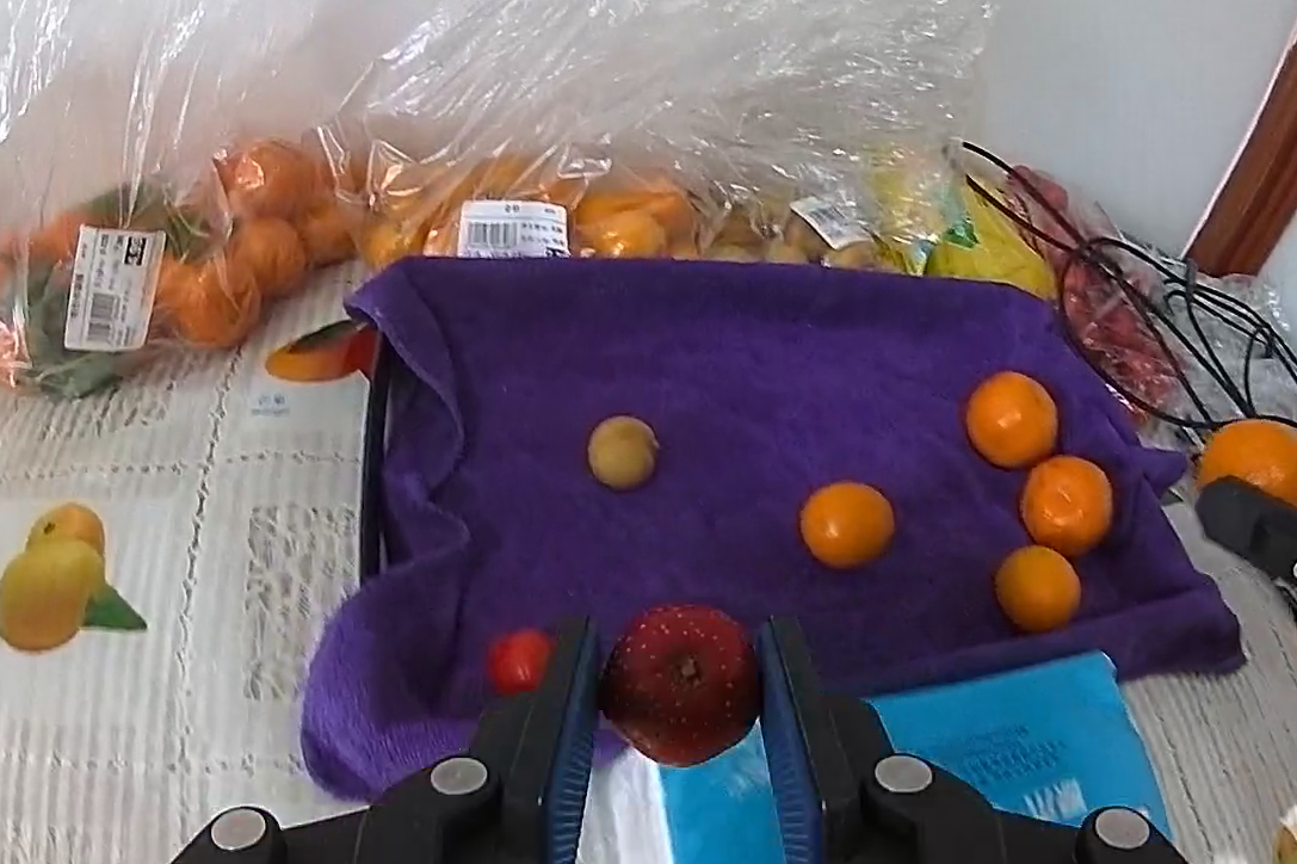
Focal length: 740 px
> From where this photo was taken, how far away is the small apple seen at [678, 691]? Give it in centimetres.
10.5
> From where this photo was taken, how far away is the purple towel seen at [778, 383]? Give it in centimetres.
33.3
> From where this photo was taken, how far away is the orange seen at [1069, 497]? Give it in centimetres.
28.0
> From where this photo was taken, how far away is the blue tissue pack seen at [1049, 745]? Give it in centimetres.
17.5
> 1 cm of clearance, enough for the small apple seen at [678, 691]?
No
